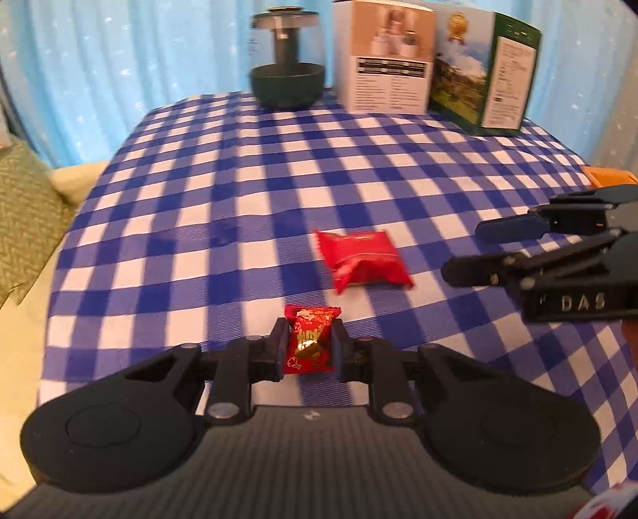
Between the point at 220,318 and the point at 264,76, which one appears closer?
the point at 220,318

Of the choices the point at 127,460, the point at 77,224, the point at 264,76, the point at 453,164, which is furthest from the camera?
the point at 264,76

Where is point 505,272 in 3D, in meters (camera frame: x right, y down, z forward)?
(0.097, 0.010, 0.126)

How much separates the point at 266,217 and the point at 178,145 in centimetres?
21.2

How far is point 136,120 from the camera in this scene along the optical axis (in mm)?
728

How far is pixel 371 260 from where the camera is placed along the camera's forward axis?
187 millimetres

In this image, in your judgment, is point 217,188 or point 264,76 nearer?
point 217,188

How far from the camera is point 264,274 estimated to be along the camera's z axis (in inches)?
8.36

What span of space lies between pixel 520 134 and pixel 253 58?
47.1 cm

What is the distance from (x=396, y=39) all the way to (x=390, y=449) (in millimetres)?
464

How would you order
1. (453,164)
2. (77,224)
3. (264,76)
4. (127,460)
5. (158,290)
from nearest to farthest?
(127,460)
(158,290)
(77,224)
(453,164)
(264,76)

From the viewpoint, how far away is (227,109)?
442 millimetres

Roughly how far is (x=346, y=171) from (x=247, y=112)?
234mm

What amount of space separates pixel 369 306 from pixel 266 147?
0.769ft

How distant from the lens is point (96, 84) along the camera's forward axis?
2.087 feet

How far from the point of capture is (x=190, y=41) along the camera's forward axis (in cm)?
57.4

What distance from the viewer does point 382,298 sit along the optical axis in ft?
0.651

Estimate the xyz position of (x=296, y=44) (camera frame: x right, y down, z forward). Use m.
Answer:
(-0.022, -0.321, 0.381)

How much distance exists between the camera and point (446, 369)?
7.5 cm

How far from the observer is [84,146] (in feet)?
2.583

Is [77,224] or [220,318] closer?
[220,318]

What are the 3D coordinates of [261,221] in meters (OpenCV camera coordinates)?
(-0.041, -0.025, 0.248)
